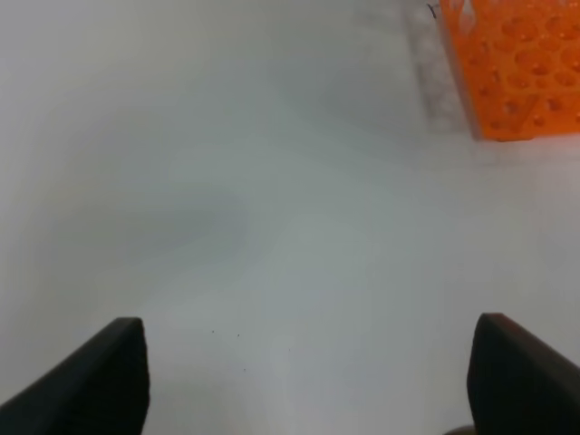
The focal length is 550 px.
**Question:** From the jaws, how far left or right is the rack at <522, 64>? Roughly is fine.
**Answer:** 7 inches to the right.

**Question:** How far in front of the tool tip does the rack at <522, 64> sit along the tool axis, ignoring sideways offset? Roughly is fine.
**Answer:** About 13 inches.

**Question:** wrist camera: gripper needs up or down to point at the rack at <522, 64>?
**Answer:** Up.

